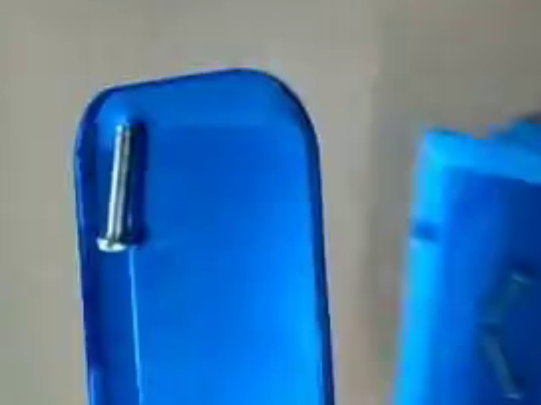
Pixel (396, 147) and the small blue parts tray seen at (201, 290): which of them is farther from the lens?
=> Pixel (396, 147)
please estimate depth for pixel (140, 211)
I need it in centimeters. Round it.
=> Approximately 18 cm
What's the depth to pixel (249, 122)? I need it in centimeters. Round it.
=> Approximately 17 cm
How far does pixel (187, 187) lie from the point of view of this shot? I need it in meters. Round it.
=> Approximately 0.18 m
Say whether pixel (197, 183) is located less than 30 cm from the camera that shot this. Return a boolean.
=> True
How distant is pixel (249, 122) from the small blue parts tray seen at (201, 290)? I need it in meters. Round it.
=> Approximately 0.04 m
